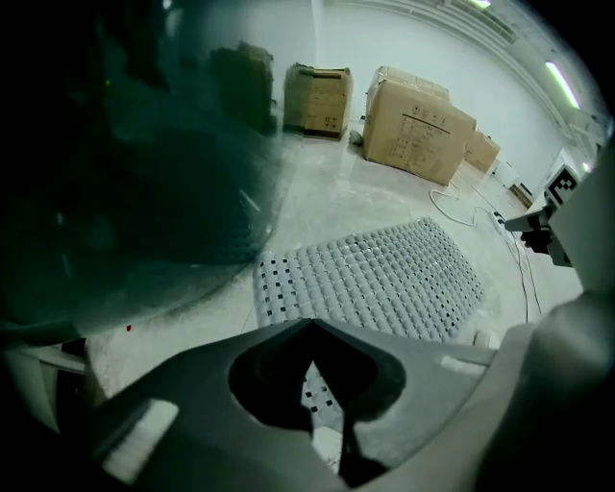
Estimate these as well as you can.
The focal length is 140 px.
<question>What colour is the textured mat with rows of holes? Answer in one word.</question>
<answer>Grey</answer>
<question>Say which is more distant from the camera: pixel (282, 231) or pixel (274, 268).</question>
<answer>I think pixel (282, 231).</answer>
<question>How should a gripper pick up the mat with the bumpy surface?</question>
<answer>Pinch it gently by an edge or corner and lift slowly, since it is likely to bend.</answer>
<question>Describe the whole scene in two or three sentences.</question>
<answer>A wide-angle view shows a bumpy mat lying on a pale, smooth surface, with the gripper's dark jaws at the bottom of the frame. A large, dark green, see-through shape fills much of the left side. In the background, cardboard boxes stand near a white wall, with cables on the floor to the right.</answer>
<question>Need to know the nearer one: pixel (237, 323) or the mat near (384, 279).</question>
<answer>Looks like pixel (237, 323).</answer>
